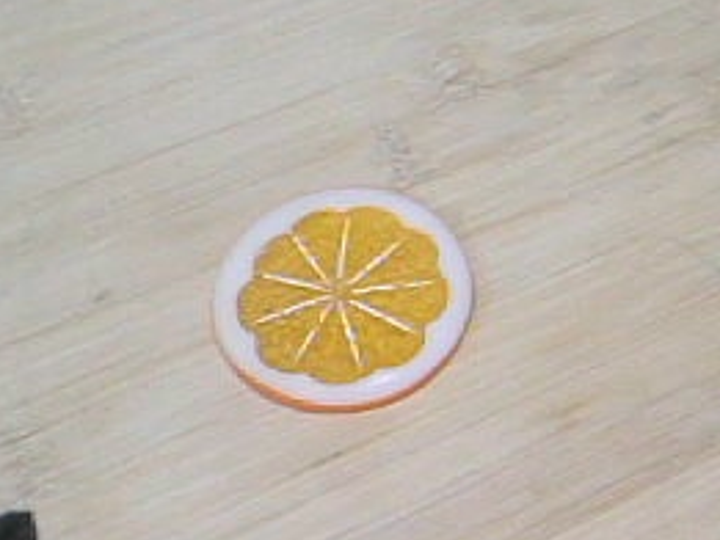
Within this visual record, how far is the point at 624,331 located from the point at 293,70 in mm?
114

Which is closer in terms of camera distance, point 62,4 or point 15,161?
point 15,161

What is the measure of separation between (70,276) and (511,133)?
0.362 ft

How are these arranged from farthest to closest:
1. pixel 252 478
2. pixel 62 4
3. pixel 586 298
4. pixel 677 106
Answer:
1. pixel 62 4
2. pixel 677 106
3. pixel 586 298
4. pixel 252 478

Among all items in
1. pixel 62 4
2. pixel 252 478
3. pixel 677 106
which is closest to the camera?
pixel 252 478

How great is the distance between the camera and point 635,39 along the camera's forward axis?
35.3 cm

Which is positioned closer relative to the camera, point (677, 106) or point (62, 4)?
point (677, 106)

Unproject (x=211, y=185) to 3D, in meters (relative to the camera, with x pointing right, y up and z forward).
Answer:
(-0.035, 0.020, 0.335)

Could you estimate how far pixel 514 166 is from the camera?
332 millimetres

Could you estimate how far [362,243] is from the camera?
1.039ft

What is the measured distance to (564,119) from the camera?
0.339m

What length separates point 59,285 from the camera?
320 millimetres

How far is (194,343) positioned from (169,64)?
85 millimetres

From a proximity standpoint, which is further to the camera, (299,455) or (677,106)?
(677,106)

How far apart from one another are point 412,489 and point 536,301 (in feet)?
0.180

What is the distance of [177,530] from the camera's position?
28.2cm

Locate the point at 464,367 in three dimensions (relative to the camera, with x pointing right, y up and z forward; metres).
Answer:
(0.023, -0.022, 0.300)

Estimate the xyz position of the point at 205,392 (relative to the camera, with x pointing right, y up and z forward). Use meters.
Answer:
(-0.033, -0.027, 0.301)

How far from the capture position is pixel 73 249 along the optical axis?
32.6cm

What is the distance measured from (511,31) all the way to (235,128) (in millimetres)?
77

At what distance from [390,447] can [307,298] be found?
0.041 metres

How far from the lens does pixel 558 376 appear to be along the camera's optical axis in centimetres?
29.7

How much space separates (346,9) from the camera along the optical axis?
36.7 cm
